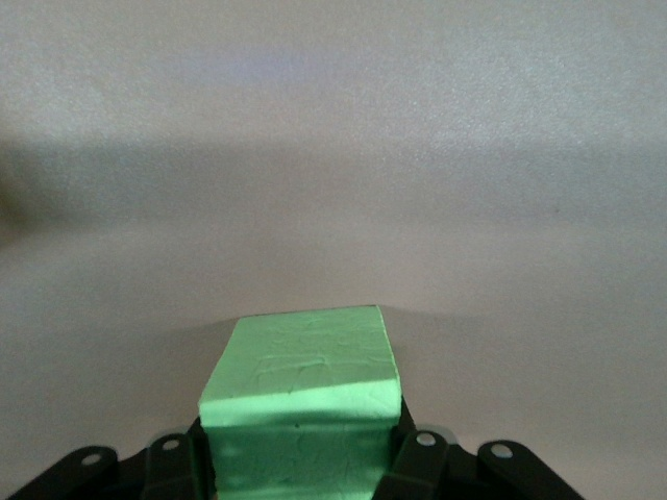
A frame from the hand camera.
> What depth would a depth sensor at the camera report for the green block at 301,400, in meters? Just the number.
0.116
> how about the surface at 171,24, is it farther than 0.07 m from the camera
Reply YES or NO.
YES
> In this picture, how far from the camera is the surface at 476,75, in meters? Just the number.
0.149
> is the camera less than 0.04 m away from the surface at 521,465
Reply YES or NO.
NO
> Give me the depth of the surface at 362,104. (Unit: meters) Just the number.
0.150
